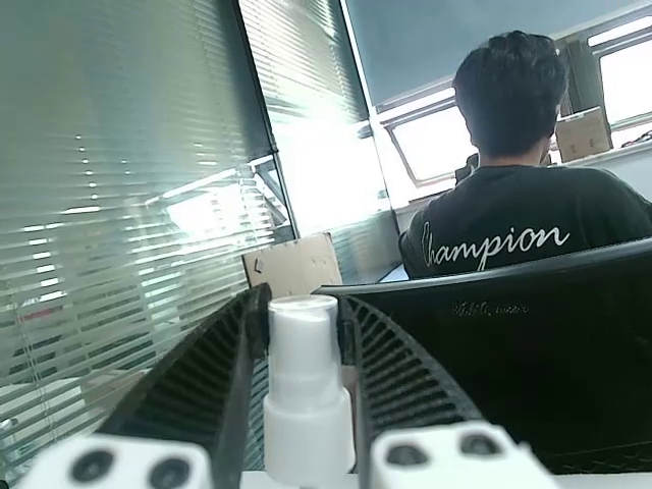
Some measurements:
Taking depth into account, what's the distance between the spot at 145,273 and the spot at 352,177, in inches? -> 42 inches
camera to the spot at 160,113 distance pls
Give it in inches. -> 42 inches
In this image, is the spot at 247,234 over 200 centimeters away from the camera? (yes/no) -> No
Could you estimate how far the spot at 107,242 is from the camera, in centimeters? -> 90 centimeters
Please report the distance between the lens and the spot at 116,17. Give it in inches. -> 40 inches
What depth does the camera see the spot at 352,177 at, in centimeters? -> 185 centimeters
